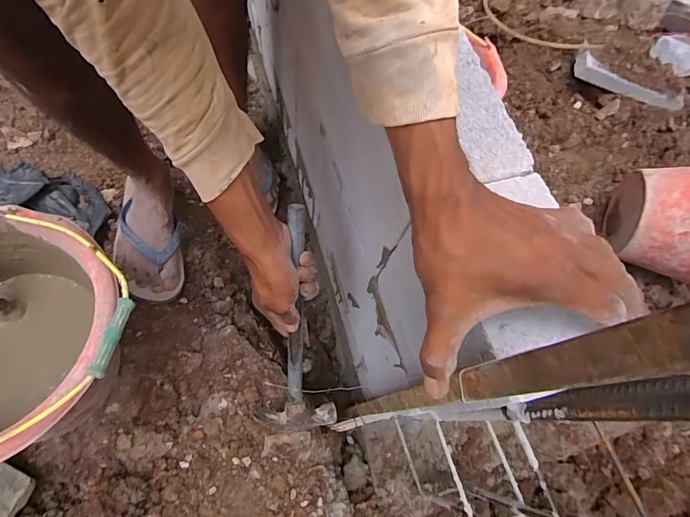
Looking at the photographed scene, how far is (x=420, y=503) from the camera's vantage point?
0.720 m

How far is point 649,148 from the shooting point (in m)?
1.074

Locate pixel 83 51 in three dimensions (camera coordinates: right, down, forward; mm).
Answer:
(-189, -149, 271)

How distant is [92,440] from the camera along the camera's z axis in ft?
1.647

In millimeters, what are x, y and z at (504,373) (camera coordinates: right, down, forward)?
(73, 53, 194)

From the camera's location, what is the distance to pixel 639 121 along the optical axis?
1.065m

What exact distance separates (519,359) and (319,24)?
44.2 centimetres

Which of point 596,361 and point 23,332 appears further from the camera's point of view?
point 23,332

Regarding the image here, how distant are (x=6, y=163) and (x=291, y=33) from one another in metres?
0.541

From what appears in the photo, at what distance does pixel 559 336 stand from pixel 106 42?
36.7 cm

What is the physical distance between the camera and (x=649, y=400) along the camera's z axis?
0.734 feet

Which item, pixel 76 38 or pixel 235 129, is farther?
pixel 235 129

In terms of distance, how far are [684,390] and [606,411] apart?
55mm

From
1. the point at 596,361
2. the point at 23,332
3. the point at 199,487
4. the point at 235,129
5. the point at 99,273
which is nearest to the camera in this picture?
the point at 596,361

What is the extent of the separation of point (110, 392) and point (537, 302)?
1.787 ft

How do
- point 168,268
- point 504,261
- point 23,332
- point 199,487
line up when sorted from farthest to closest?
1. point 168,268
2. point 199,487
3. point 23,332
4. point 504,261

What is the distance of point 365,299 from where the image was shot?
1.795 ft

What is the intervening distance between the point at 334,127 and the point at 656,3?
3.264ft

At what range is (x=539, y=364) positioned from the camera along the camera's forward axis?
168mm

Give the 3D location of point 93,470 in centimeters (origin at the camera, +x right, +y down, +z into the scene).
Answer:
(-33.1, 27.9, 49.5)

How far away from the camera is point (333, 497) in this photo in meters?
0.604

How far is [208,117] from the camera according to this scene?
1.046ft

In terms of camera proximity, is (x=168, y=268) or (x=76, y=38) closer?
(x=76, y=38)
